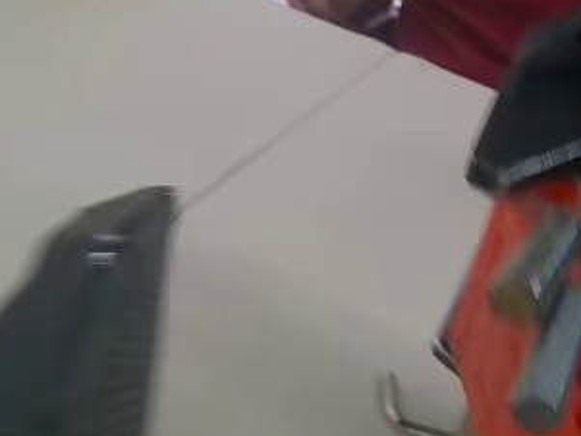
Operator: depth of pixel <143, 217>
(Unit: m)
Robot: 0.088
Operator: How far are pixel <529, 261> and pixel <518, 382> from each other, in m?
Robot: 0.012
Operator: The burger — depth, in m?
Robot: Not in view
Operator: What's the camera's distance to the hex key holder, in m?
Robot: 0.070
